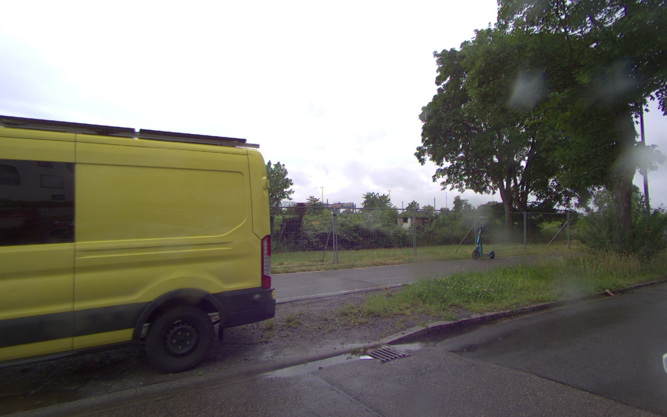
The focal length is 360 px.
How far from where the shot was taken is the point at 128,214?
11.8ft

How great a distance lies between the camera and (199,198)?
3976 millimetres

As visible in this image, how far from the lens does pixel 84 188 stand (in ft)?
11.3

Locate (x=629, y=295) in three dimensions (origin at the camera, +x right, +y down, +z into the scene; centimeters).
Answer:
(624, 176, 771)

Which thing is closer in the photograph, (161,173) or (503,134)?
(161,173)

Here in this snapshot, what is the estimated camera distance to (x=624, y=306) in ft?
36.4

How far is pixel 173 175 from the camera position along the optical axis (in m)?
3.84

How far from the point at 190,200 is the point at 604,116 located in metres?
12.2

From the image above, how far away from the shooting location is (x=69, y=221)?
335 cm

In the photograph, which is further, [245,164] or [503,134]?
[503,134]

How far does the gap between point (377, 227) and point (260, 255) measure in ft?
60.9

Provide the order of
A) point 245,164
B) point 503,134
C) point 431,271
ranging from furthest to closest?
point 503,134 > point 431,271 > point 245,164

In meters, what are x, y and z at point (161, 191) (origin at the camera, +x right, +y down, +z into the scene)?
(-1.80, -0.17, 3.76)

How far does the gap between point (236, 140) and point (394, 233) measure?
1998 centimetres

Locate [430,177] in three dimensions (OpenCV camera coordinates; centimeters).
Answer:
(888, -279, 3344)

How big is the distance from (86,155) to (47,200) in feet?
1.71

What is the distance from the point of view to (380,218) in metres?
25.1

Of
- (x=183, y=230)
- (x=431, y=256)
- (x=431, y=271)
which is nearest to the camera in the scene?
(x=183, y=230)

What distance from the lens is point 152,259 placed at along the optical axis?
146 inches

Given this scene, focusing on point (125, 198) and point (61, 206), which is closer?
point (61, 206)

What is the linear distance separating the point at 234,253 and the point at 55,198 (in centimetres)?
176

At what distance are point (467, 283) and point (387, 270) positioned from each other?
8.21ft

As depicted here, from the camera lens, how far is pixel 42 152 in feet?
10.8
